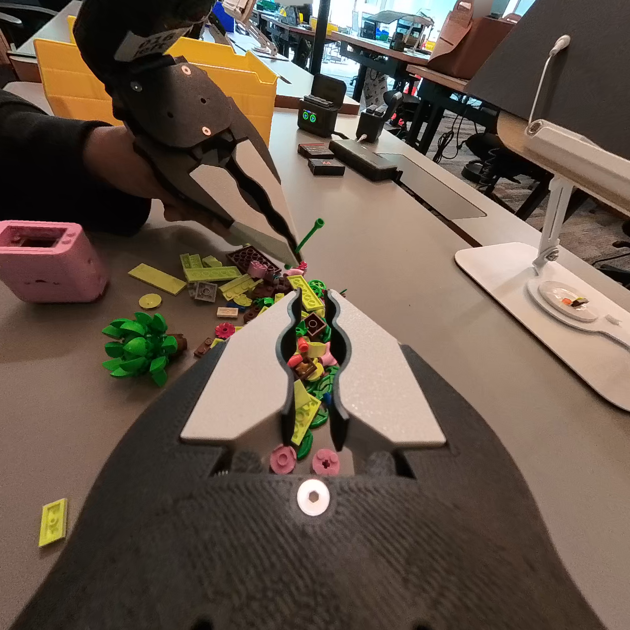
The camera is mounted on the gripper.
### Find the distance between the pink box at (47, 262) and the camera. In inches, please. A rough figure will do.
Roughly 7in.

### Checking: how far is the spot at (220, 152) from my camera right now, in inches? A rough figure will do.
That's 8in.

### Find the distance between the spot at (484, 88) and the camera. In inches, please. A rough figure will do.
12in or so.

